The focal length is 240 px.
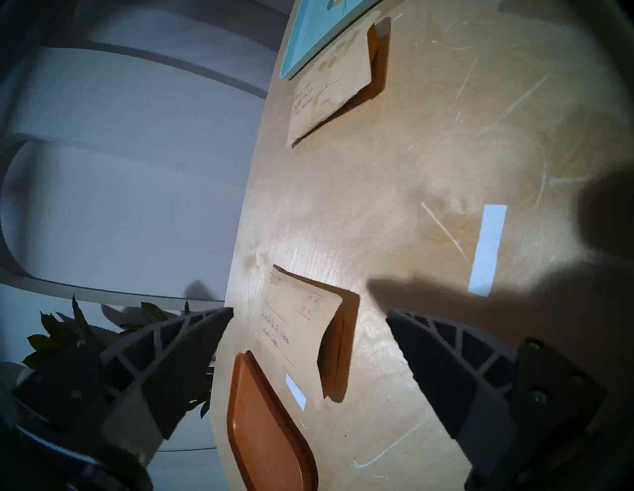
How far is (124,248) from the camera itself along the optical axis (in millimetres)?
1272

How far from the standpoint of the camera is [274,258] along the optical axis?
32.9cm

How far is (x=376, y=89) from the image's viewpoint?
19.5 cm

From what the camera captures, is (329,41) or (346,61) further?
(329,41)

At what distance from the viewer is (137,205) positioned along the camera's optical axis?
1.274 meters

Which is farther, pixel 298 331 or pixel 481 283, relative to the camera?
pixel 298 331

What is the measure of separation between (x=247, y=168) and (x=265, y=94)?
59.0 centimetres

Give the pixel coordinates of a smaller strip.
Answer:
(295, 391)

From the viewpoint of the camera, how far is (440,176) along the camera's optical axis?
0.135 metres

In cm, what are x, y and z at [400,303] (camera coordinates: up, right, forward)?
(-3.7, 5.4, 14.6)

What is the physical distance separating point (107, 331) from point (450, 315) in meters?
1.588

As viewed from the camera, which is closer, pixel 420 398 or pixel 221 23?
pixel 420 398

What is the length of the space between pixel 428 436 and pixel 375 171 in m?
0.176

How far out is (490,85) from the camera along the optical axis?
0.365 ft

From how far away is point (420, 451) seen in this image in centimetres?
11.2

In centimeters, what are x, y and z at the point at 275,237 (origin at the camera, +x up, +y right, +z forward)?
(0.9, -5.4, 33.8)

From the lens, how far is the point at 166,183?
1.328 m

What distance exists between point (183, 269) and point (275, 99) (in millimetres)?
1308
